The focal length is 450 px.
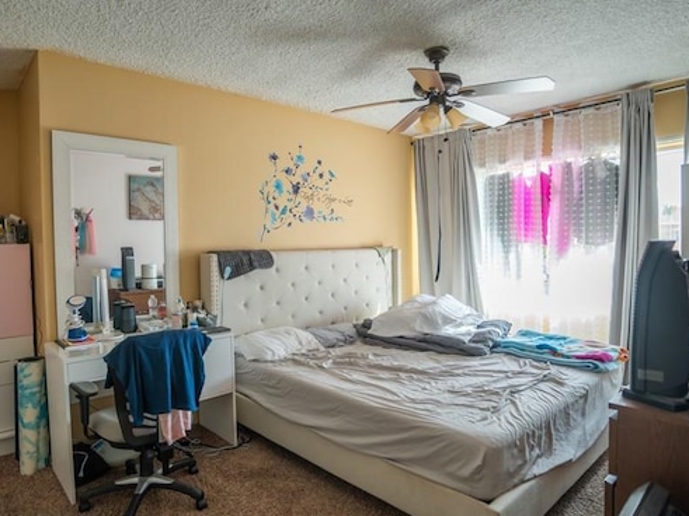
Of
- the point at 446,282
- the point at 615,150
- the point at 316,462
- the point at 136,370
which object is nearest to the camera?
the point at 136,370

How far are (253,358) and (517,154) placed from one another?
3.06 m

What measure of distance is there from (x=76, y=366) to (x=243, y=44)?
208 centimetres

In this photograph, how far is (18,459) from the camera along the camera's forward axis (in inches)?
104

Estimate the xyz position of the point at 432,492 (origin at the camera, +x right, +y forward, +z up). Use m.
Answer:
(0.38, 1.99, -1.02)

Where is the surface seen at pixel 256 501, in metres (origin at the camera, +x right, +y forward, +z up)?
(-0.46, 2.30, -1.27)

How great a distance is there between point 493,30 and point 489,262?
7.94 feet

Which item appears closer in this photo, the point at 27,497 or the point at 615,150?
the point at 27,497

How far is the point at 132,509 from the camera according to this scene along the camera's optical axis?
2.03 metres

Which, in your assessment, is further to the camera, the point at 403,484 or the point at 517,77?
the point at 517,77

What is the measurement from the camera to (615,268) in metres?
3.77

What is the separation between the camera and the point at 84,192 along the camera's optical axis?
279 centimetres

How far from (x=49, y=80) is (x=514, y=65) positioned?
9.78 feet

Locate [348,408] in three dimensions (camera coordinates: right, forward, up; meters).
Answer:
(0.02, 2.36, -0.79)

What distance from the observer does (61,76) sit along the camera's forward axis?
2.65 m

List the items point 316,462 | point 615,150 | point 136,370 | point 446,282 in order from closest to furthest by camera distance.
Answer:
point 136,370
point 316,462
point 615,150
point 446,282

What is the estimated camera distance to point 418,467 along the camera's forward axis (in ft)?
6.68

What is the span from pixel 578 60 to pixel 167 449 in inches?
137

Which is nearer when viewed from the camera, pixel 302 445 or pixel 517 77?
pixel 302 445

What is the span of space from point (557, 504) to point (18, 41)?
12.6 ft

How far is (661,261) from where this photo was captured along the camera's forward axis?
157 cm

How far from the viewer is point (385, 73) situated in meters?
3.22

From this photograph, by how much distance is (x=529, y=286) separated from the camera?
4.33m
